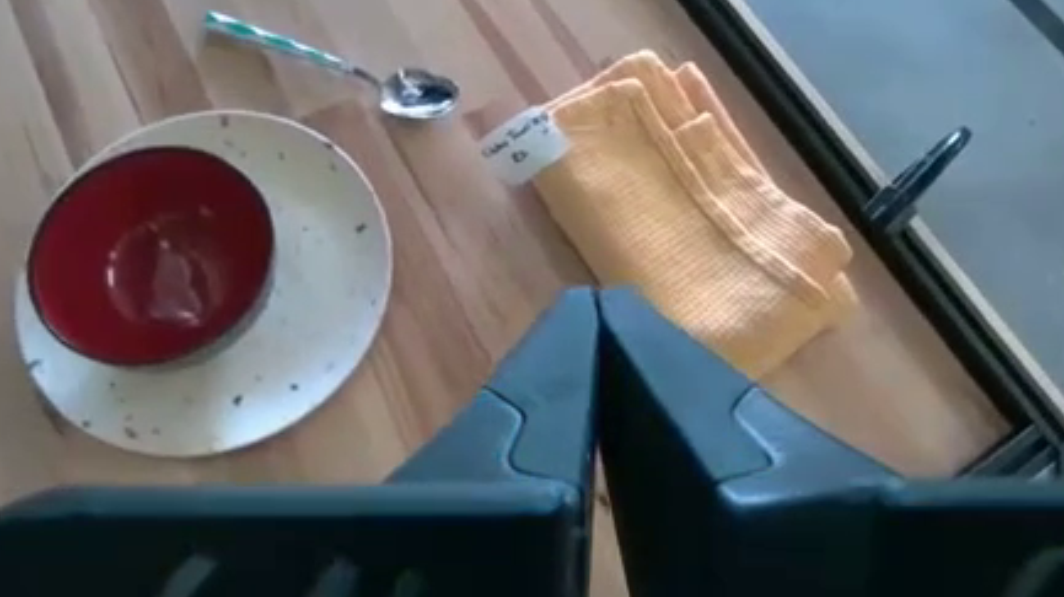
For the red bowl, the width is 11.3 cm.
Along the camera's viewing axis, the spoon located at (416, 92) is 51.9 cm out.
